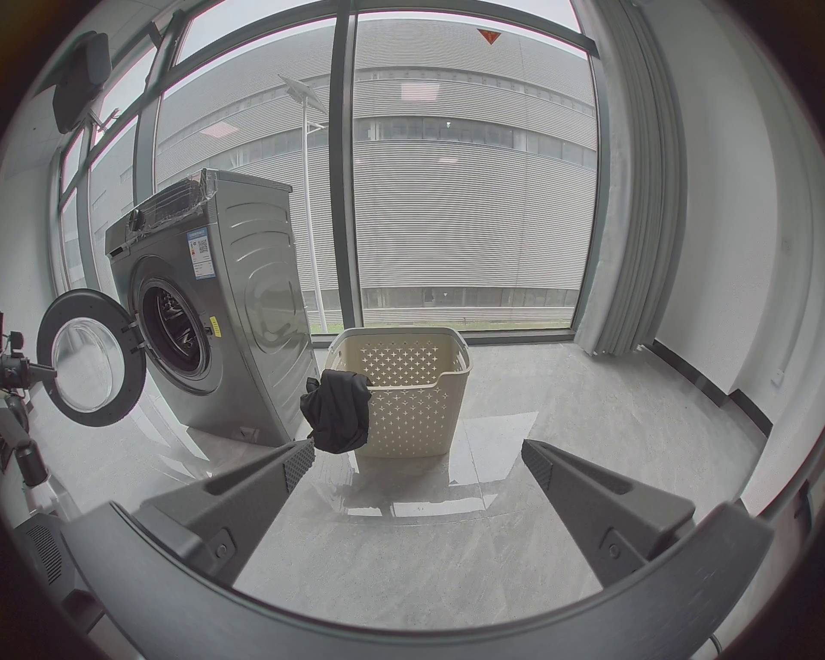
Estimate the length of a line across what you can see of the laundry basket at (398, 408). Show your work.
Physical span ≈ 41.0 cm
Opposite edges: (397, 328), (400, 457)
Span in pixels = √((400 - 397)² + (457 - 328)²) = 129 px
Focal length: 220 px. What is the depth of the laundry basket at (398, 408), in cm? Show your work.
Depth = focal length · physical span / span in pixels = 220 · 41.0 / 129 = 69.9 cm
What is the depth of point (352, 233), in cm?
101.2
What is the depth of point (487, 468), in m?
0.60
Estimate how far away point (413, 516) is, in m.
0.48
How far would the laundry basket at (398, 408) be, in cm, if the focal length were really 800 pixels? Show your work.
Depth = focal length · physical span / span in pixels = 800 · 41.0 / 129 = 254.3 cm
